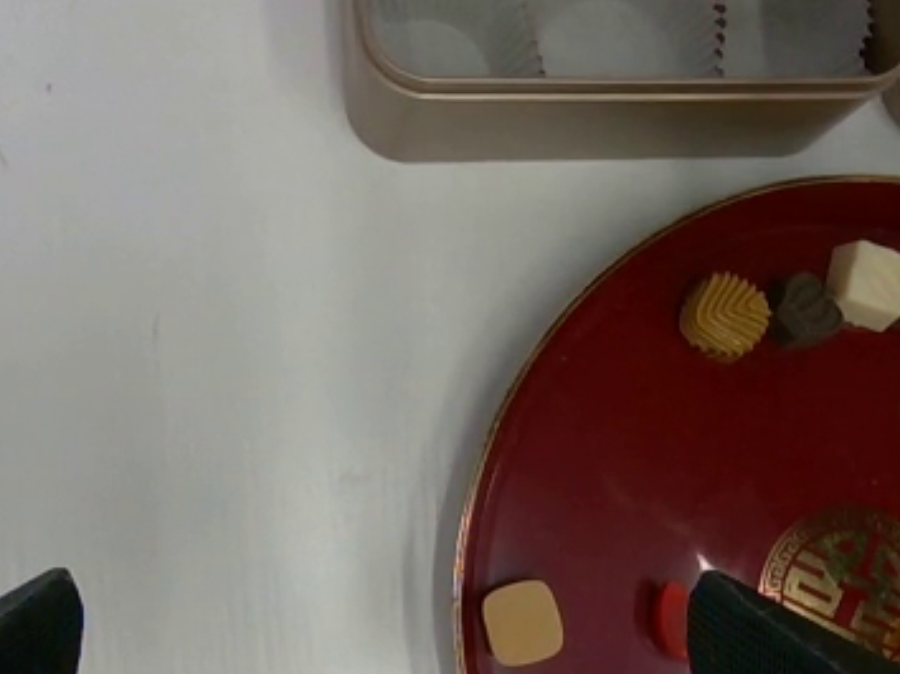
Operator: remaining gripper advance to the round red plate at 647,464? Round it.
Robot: 6 inches
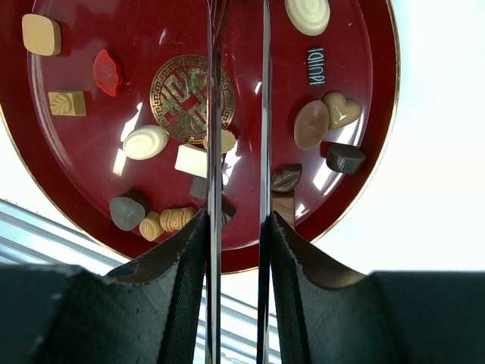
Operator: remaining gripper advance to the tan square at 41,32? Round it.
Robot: 6 inches
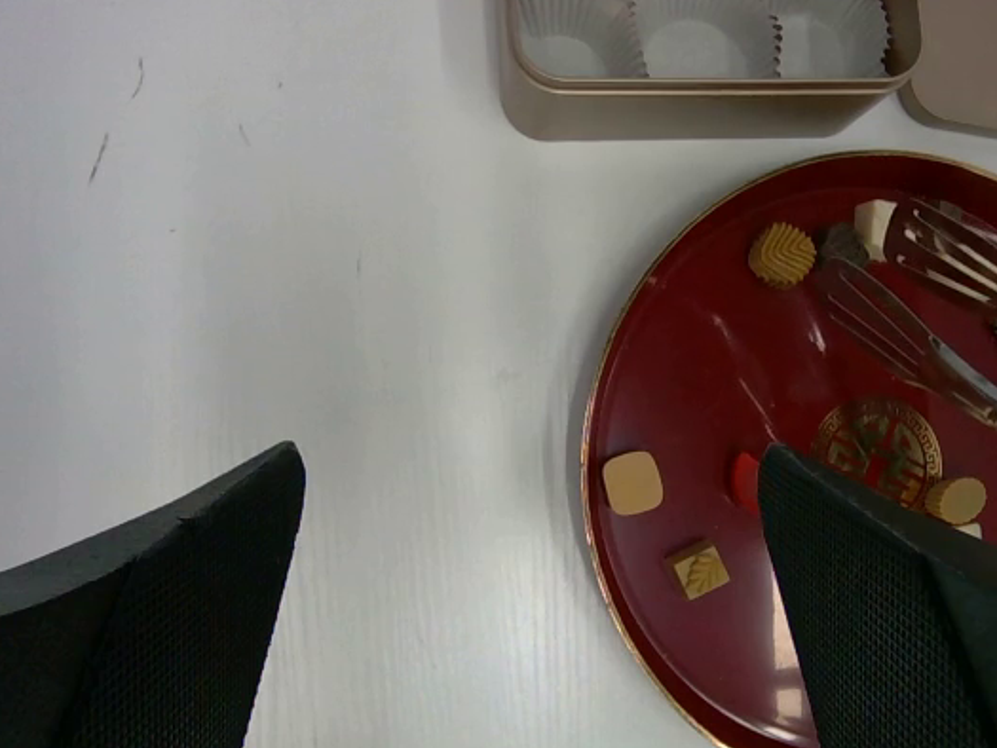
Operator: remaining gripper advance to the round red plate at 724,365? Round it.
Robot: 6 inches
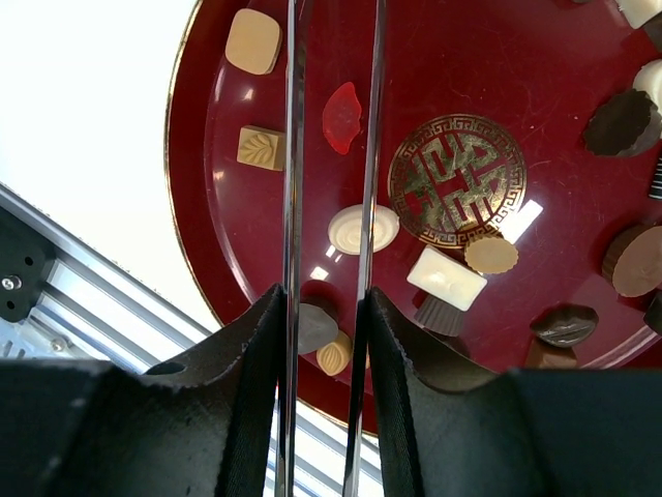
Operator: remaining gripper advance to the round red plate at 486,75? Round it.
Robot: 4 inches
